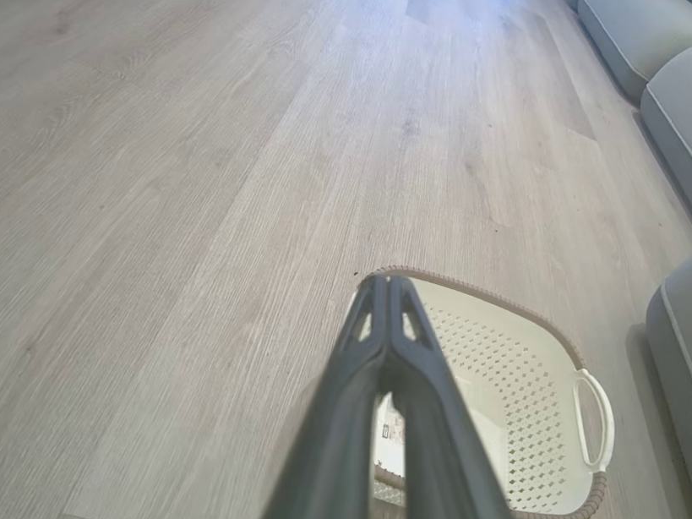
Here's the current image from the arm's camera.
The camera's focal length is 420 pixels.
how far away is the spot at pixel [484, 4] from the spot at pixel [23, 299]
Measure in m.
2.14 metres or so.
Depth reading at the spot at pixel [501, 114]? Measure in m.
I'd say 1.20 metres.
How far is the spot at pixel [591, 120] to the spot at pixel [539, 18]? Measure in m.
Just about 1.05 metres.
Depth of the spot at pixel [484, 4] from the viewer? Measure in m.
Roughly 1.87 metres from the viewpoint.
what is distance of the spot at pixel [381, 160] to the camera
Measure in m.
Depth: 0.87 metres.
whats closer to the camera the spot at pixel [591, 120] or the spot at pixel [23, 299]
The spot at pixel [23, 299] is closest.
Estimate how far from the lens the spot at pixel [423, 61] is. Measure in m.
1.25 metres from the camera.
